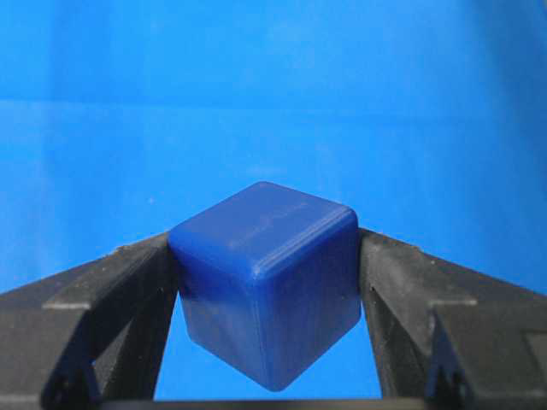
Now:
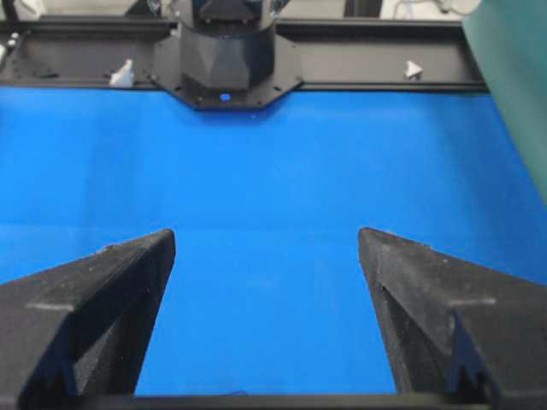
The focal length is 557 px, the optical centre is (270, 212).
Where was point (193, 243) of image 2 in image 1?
[169, 117]
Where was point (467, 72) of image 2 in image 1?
out of view
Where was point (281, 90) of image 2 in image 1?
out of view
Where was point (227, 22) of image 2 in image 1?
out of view
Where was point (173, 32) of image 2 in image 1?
out of view
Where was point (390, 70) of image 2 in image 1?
out of view
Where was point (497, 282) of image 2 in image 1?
on the gripper
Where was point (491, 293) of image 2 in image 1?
on the gripper
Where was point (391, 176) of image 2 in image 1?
[396, 34]
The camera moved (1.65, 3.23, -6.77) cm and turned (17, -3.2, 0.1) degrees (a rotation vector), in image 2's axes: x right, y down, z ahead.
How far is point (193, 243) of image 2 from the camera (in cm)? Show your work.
In image 1: (169, 117)
Lens distortion: small
Without the rotation = (169, 117) rotated by (-17, 3.2, -0.1) degrees = (202, 284)
Parallax in y = 284 - 243 = 41 px
Pixels from centre = 284 - 212 = 72 px
Depth = (focal length * move down - pixels from centre * move ahead) / parallax = (557 * 3.23 - 72 * (-6.77)) / 41 = (1799.11 - (-487.44)) / 41 = 2286.55 / 41 = 55.8 cm
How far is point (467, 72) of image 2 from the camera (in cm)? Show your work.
In image 1: out of view, so can't triangulate
Depth ≈ 78.1 cm
